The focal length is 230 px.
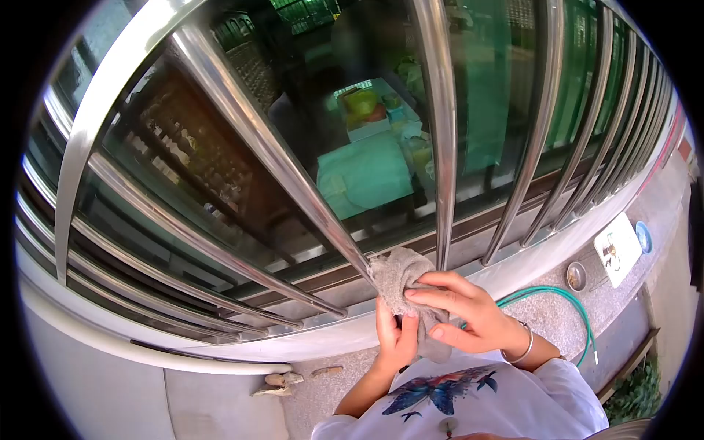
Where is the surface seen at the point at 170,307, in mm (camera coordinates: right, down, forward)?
(-690, 266, 563)

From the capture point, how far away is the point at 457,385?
0.847 ft

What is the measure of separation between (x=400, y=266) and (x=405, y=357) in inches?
5.17

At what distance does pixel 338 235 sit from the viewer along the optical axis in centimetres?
22.5

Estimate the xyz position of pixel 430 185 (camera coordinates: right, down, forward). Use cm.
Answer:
(32.5, -22.6, 101.6)

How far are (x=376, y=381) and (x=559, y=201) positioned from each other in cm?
70.7

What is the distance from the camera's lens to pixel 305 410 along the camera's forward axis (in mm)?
1307

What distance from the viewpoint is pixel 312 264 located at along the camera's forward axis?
2.179ft

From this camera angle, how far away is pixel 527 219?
0.543m

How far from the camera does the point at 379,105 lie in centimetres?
185.4

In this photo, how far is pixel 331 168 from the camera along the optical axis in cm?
118.4

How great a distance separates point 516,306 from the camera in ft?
3.989

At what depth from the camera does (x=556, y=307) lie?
1.091 m

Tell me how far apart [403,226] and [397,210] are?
0.157 feet

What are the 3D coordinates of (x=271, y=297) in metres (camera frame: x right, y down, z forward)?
(-0.272, 0.193, 0.626)
